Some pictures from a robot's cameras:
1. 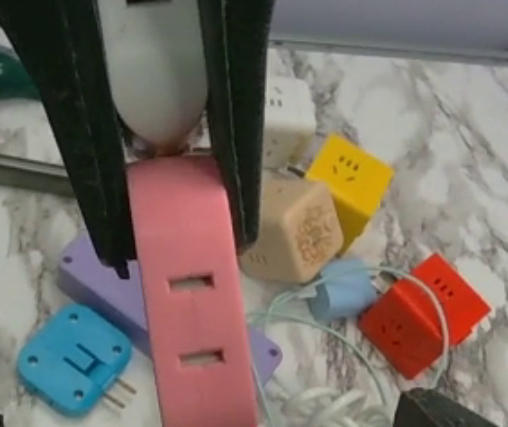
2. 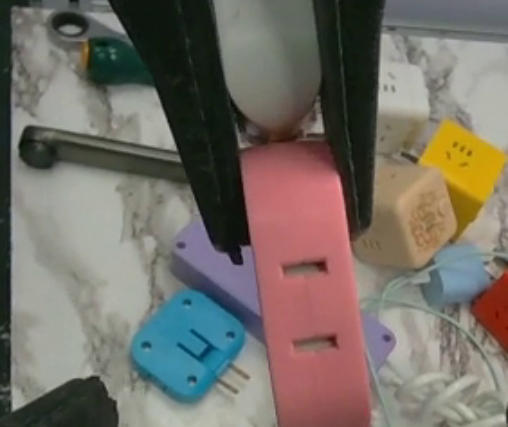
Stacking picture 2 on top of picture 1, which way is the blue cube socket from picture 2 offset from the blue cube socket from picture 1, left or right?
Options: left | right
right

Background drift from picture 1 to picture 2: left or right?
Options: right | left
right

